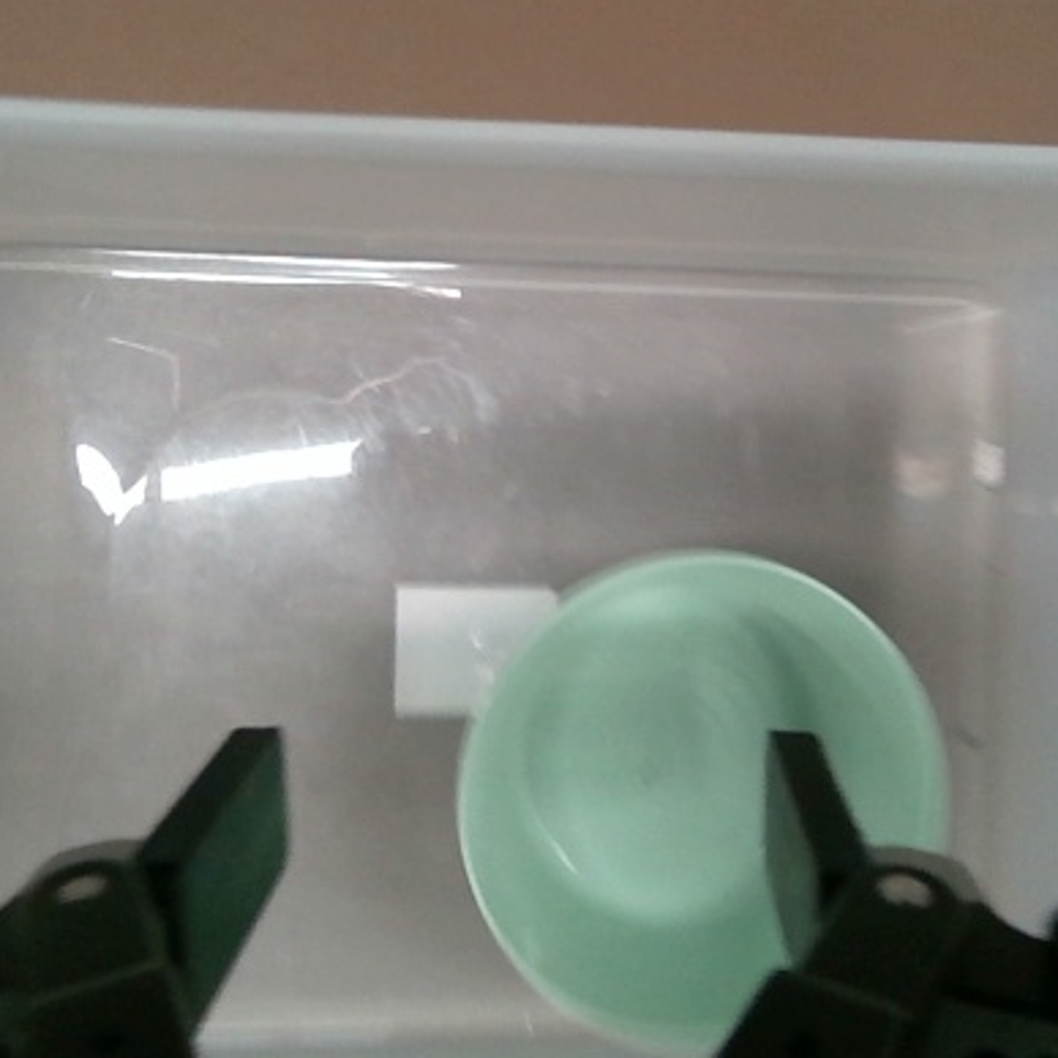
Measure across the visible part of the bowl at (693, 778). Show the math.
Actual span ~ 12.5 cm
Edges: (503, 945), (871, 621)
Span in the image = sqrt((871 - 503)**2 + (945 - 621)**2) = 490 px
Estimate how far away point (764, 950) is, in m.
0.288
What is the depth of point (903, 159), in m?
0.219
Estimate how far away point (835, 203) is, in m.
0.244
